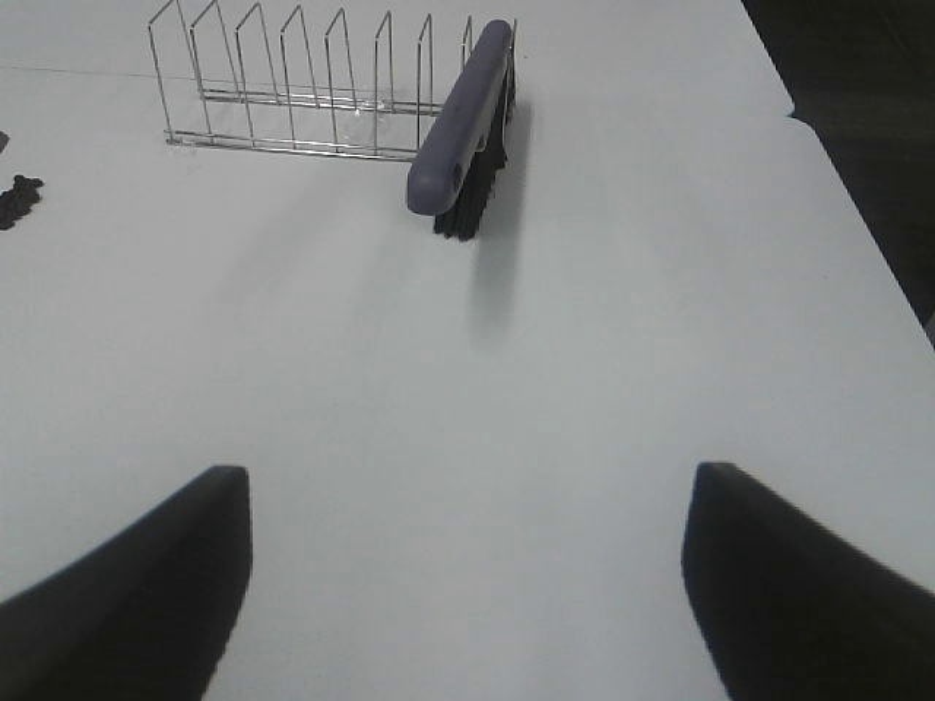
Along the gripper's forward direction, how far do the fingertips have left to the brush @ x=465, y=126, in meters?
Answer: 0.357 m from the fingertips.
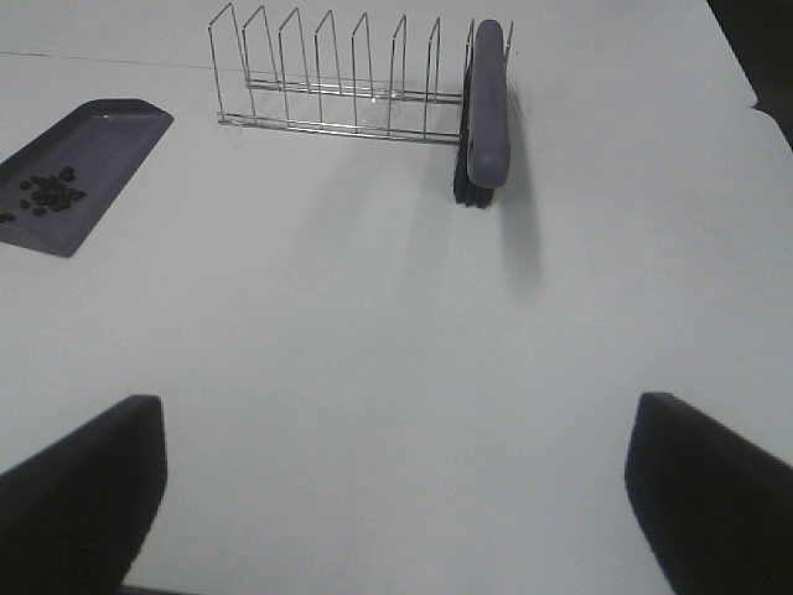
Along the gripper's forward direction, how far do the fingertips have left to the brush @ x=486, y=105, in meters?
Answer: 0.365 m from the fingertips.
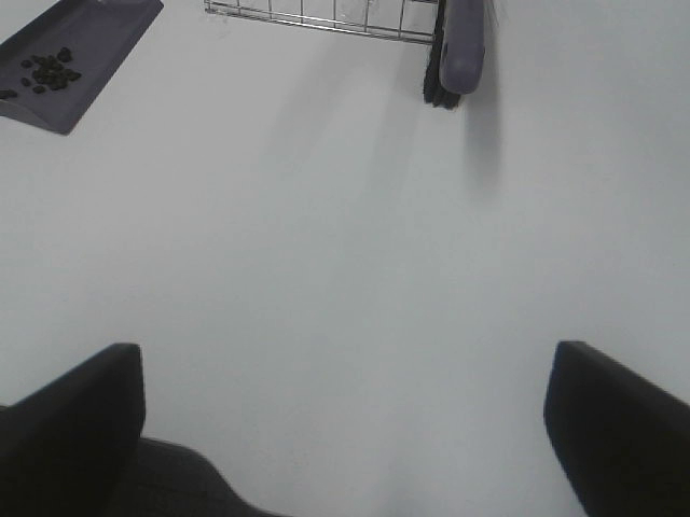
Along the gripper's forward direction, how far do the fingertips have left to the brush @ x=459, y=49, in meters?
Answer: 0.277 m from the fingertips.
